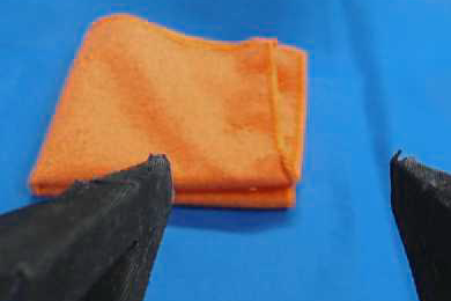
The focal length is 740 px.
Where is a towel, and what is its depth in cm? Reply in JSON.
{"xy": [220, 105], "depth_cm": 46.0}
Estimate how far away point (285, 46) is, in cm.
49.6
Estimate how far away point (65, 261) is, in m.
0.11
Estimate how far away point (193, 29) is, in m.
0.54
